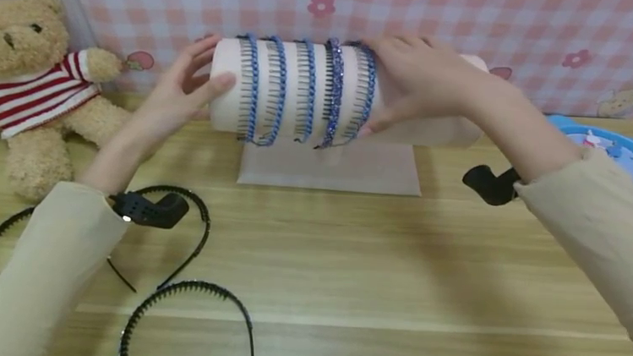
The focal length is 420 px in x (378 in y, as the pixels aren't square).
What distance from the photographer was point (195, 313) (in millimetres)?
446

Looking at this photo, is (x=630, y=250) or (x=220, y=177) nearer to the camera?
(x=630, y=250)

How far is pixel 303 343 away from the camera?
1.450 feet

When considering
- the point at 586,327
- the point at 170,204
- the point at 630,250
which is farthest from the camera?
the point at 586,327

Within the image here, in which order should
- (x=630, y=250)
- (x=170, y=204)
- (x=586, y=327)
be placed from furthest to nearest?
1. (x=586, y=327)
2. (x=170, y=204)
3. (x=630, y=250)

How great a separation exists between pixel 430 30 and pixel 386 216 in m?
0.27

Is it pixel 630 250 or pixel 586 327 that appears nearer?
pixel 630 250

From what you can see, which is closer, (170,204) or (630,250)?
(630,250)

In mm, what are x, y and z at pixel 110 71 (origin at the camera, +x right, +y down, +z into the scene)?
(-272, -155, 525)

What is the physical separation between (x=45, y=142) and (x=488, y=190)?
1.633ft

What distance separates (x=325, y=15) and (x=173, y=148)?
28.5cm

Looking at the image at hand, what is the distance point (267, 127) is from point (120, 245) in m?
0.23

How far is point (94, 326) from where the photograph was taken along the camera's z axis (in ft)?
1.42

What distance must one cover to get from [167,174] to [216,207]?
3.37 inches

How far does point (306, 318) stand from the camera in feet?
1.49

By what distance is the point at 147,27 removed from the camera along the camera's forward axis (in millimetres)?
519

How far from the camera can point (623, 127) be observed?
681 millimetres

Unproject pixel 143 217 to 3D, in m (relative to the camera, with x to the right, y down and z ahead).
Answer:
(-0.150, 0.038, 0.362)

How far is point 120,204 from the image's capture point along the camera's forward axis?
1.152 ft

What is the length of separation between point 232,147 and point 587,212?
16.68 inches

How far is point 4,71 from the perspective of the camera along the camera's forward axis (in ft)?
1.51

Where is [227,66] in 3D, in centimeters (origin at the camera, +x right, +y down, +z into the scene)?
(-8.7, -12.0, 39.4)

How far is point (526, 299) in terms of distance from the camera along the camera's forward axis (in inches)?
19.25
